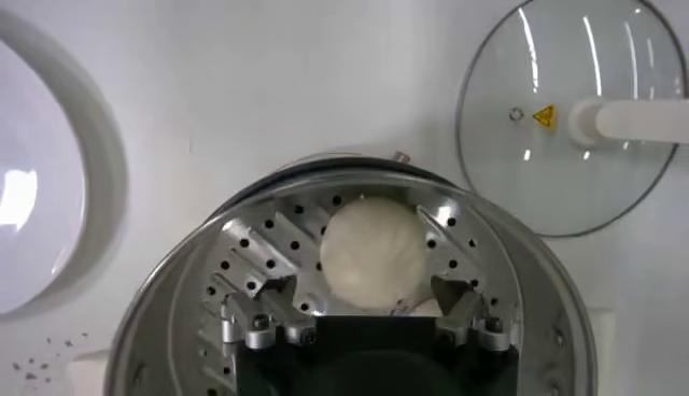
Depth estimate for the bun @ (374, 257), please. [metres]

The bun @ (374, 257) is at a depth of 0.232 m.

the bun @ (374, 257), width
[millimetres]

The true width of the bun @ (374, 257) is 78 mm.

